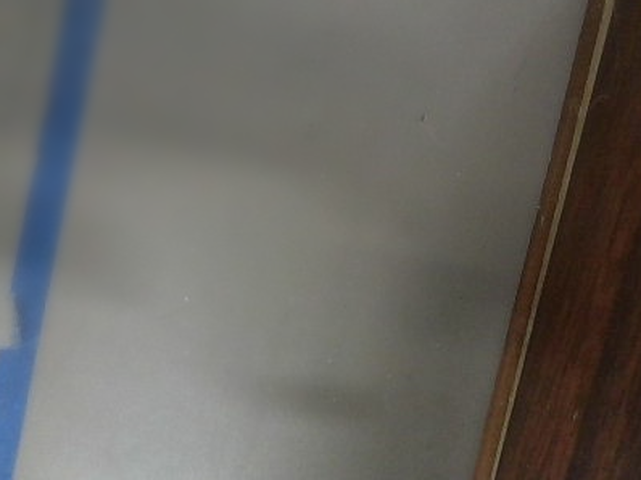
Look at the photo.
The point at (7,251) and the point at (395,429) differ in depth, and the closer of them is the point at (7,251).
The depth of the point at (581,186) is 24.7 centimeters.
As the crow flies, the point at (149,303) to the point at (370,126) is 9.1 centimeters.
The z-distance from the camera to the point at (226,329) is 23.9 centimeters.
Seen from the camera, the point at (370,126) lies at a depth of 24.7 centimeters.
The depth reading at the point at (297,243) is 24.4 centimeters.
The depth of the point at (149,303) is 23.1 centimeters.
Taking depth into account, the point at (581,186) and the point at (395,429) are 10.6 centimeters apart.
